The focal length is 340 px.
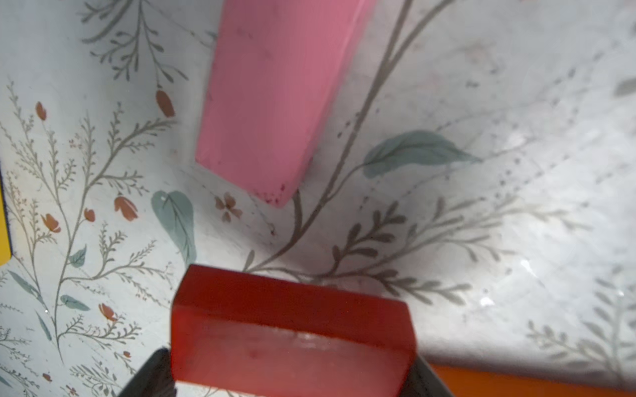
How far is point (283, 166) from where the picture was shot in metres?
0.086

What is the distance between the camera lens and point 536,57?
72mm

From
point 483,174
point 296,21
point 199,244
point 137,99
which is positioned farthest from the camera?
point 199,244

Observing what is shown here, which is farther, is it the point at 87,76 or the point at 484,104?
the point at 87,76

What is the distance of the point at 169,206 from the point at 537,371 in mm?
135

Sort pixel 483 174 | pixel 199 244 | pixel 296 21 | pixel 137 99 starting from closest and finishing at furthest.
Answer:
1. pixel 296 21
2. pixel 483 174
3. pixel 137 99
4. pixel 199 244

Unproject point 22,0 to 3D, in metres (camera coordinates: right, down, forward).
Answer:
(-0.102, -0.063, 0.102)

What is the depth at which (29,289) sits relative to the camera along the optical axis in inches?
8.01

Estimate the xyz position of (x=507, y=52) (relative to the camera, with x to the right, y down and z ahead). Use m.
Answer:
(0.040, -0.029, 0.073)

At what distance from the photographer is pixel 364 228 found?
0.348 ft

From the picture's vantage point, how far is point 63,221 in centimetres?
15.6

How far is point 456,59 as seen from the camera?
0.251ft

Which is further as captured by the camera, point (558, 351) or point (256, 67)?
point (558, 351)

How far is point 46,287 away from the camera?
0.195 m

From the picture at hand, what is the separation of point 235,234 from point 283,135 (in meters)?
0.056

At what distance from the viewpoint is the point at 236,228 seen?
0.404 feet

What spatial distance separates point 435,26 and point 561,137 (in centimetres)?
3.6

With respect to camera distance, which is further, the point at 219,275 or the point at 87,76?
the point at 87,76

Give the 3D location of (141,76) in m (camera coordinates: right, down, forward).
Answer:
(-0.058, -0.037, 0.103)

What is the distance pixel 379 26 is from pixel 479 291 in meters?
0.076

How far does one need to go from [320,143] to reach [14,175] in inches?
6.19

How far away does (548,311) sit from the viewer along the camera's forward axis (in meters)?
0.101

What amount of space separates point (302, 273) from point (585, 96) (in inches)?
3.60
